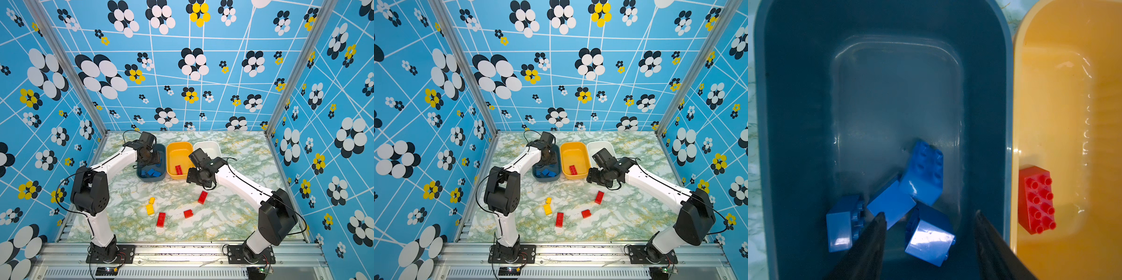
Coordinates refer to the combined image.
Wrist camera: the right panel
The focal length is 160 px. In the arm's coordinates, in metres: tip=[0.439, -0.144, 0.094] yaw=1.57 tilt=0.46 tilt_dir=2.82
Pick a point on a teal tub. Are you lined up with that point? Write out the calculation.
Teal tub: pixel (792, 121)
Going straight down, the gripper lands at: (919, 194)
Error right in the image ≈ -0.093 m
Error up in the image ≈ 0.057 m
Image right, in the arm's axes = (cos(yaw), sin(yaw)) = (cos(1.57), sin(1.57)) = (0.001, 1.000)
Image up, in the arm's axes = (-sin(yaw), cos(yaw)) = (-1.000, 0.001)
Move = error right × image right + error up × image up = -0.093 × (0.001, 1.000) + 0.057 × (-1.000, 0.001) = (-0.057, -0.093) m
Goal = tip + move = (0.439, -0.144) + (-0.057, -0.093) = (0.382, -0.237) m
Length of the move = √((-0.057)² + (-0.093)²) = 0.109 m
Lined up (within 0.02 m)? 0.109 ≥ 0.02, so no
